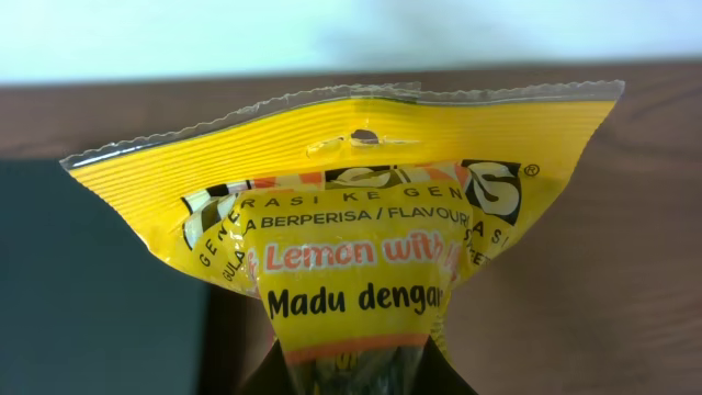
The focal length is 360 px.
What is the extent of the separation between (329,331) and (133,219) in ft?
0.19

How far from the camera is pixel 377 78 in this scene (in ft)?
1.18

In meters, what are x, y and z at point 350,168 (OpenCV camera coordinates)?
(0.001, -0.006, 0.085)

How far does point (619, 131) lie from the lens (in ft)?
1.06

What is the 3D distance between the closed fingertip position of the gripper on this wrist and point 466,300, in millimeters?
225

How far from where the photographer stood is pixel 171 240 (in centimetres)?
9.3

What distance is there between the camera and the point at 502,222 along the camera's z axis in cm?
8.6

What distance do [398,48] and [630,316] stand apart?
313mm

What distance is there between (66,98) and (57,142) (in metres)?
0.05

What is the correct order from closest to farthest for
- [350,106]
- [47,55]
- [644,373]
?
[350,106] < [644,373] < [47,55]

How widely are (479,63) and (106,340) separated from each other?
39.1cm

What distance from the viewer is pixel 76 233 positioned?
0.805ft

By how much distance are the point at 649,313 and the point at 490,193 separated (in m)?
0.29

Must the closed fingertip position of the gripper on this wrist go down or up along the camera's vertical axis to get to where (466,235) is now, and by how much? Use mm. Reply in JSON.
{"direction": "up", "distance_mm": 26}

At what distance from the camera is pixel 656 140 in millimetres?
319

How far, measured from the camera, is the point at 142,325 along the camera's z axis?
0.22 m

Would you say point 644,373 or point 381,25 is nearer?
point 644,373

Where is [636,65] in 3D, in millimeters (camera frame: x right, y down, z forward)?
(282, -127, 344)

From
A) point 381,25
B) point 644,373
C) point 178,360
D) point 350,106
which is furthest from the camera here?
point 381,25

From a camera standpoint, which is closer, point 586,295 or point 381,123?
point 381,123

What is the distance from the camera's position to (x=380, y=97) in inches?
2.92

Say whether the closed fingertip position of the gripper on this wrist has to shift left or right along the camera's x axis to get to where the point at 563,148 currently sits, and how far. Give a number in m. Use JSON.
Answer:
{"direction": "right", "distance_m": 0.051}

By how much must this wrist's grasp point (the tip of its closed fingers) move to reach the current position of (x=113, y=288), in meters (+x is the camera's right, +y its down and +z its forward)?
(-0.153, 0.026, 0.136)

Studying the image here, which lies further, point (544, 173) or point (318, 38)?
point (318, 38)

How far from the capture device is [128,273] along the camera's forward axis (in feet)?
0.77

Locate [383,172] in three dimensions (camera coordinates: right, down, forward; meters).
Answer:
(0.008, -0.005, 0.084)
